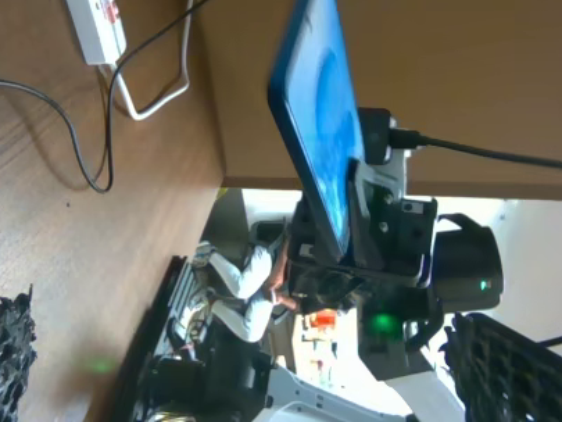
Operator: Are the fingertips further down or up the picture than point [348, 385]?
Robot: up
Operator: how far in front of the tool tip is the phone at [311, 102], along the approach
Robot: 10.7 cm
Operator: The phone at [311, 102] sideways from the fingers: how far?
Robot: right: 2.6 cm
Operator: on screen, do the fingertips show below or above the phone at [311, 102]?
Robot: below
